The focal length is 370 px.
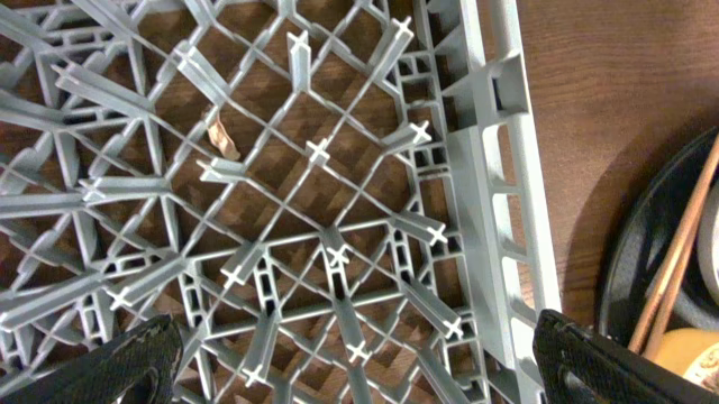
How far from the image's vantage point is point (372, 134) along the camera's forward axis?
0.265 meters

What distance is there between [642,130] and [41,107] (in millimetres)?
446

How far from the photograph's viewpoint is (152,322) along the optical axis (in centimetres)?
8.5

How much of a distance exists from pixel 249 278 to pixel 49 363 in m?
0.143

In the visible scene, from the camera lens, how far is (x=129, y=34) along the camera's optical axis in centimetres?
23.4

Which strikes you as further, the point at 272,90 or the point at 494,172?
the point at 272,90

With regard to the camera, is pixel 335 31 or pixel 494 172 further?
pixel 335 31

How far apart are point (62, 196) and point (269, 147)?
130 millimetres

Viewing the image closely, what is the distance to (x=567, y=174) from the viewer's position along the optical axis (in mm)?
302

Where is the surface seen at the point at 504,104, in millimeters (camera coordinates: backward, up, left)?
(-201, 54, -80)

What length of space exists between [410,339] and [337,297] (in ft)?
0.228

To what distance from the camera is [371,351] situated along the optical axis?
263 mm

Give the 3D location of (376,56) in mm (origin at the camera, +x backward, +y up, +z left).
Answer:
(-231, 93, -10)

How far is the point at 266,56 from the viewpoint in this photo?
0.835ft

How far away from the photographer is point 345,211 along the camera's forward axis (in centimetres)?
26.2

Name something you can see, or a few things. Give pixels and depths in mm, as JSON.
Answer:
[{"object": "small tan scrap", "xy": [225, 137], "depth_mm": 257}]

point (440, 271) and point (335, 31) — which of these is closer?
point (335, 31)

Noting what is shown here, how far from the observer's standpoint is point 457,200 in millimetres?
270
